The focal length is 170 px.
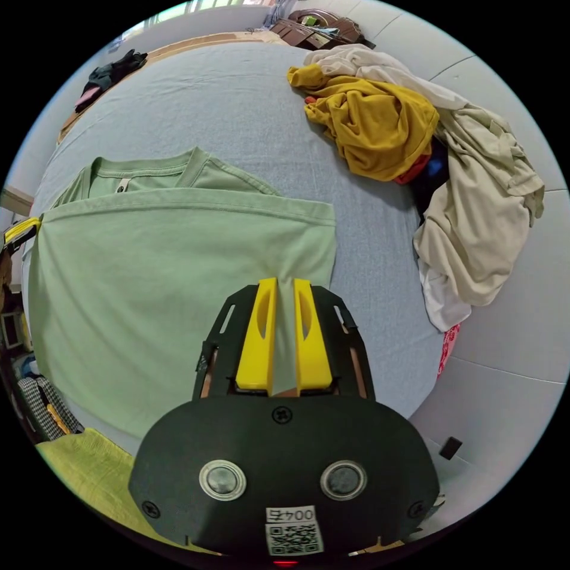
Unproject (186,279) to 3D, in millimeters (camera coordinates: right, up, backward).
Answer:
(-132, 8, -201)

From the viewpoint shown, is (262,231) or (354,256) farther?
(354,256)

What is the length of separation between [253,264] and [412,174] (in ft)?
1.33

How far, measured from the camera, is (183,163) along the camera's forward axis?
0.633 ft

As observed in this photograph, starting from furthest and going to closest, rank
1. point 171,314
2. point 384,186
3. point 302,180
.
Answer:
1. point 384,186
2. point 302,180
3. point 171,314

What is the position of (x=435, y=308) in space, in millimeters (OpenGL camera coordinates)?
(359, -54, -298)

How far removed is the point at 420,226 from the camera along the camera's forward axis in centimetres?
28.6

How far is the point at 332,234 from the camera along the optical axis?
0.24 m

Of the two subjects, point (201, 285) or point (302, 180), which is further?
point (302, 180)

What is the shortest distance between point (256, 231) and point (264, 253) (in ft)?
0.10

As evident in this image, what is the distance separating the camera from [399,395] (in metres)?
0.30

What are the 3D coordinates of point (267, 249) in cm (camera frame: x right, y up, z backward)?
(-2.4, 4.9, -22.4)

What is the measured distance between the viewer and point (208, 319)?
0.680 feet

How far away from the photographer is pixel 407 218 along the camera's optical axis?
29.6 centimetres

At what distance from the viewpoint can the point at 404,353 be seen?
0.30 m

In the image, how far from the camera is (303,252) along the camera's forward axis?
231 millimetres

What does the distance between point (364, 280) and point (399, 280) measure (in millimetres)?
98

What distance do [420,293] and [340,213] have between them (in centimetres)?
26.4

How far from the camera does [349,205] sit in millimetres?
259

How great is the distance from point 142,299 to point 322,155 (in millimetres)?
380

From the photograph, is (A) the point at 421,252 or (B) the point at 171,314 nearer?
(B) the point at 171,314

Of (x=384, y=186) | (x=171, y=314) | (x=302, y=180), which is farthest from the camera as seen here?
(x=384, y=186)

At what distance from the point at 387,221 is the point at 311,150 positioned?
19.8cm
